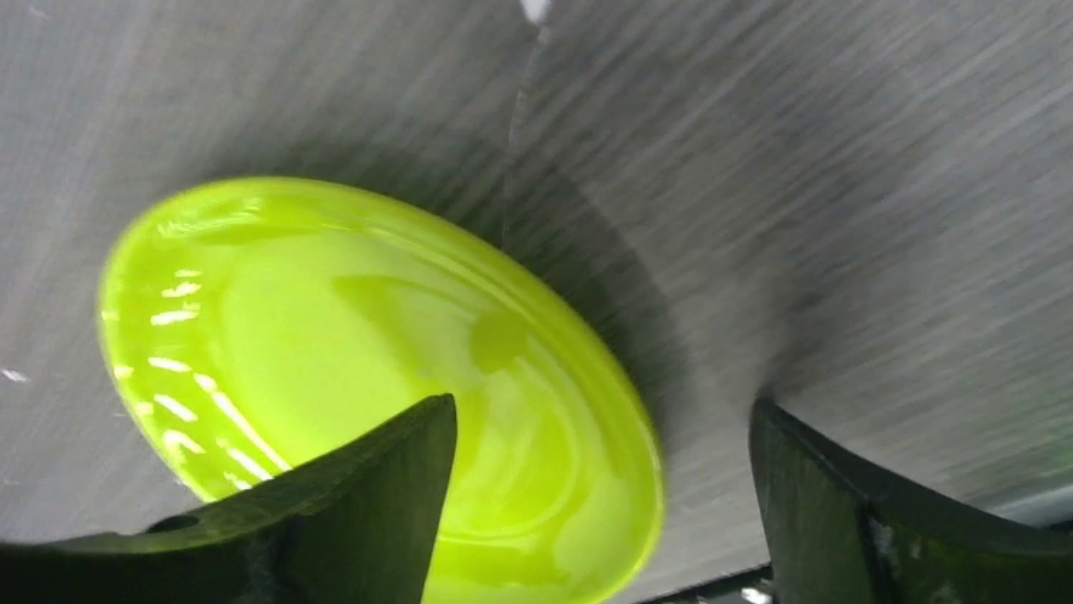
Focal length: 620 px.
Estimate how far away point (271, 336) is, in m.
0.162
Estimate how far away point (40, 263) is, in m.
0.174
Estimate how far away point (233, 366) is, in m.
0.170
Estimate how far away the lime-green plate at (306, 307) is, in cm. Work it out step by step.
Physical span ≈ 14.3 cm
Edge pixels: (115, 248), (655, 536)
Apparent span = √((655 - 115)² + (536 - 248)²) = 612 px
Distance = focal length × physical span / apparent span = 620 × 14.3 / 612 = 14.5 cm
